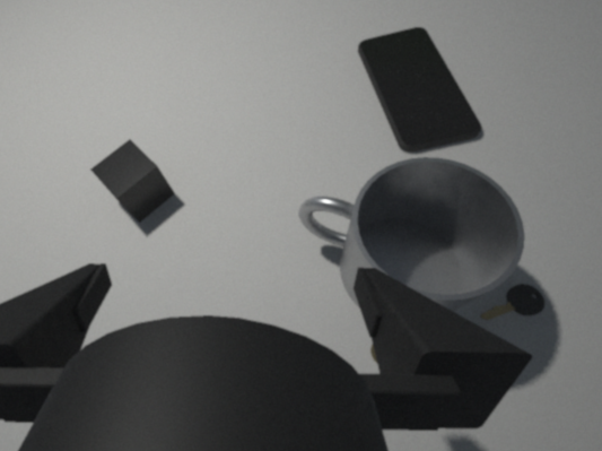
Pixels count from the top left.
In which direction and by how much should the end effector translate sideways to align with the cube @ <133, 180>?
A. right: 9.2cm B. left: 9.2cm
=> B
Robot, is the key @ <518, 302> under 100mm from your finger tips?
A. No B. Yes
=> A
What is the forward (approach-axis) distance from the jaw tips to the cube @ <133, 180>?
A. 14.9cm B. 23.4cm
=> A
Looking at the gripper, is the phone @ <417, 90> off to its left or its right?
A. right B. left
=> A
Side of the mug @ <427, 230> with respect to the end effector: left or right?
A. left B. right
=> B
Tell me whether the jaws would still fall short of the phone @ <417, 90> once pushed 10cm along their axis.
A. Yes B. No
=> A
